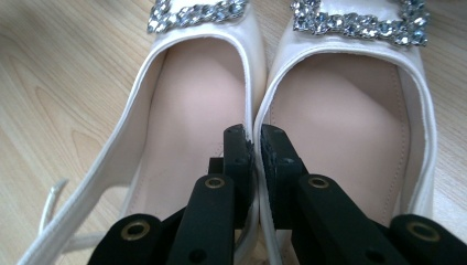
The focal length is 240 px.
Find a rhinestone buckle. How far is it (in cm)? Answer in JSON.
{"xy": [402, 32], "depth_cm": 9.1}
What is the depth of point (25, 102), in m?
0.203
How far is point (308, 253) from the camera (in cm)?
6.3
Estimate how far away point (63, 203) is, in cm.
17.9
